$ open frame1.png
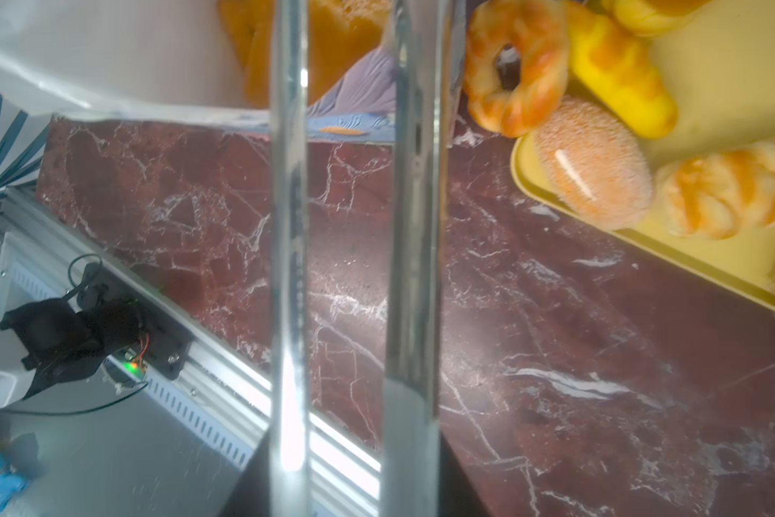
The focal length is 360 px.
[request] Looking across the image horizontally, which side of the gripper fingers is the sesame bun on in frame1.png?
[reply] right
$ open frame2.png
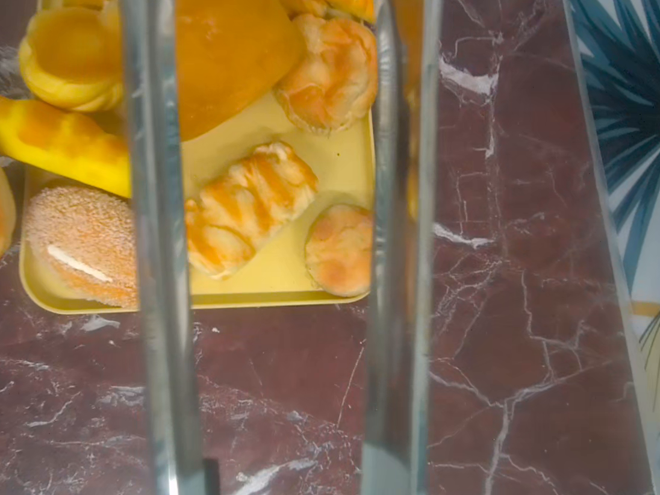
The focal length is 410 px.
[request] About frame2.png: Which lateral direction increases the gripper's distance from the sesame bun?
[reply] right
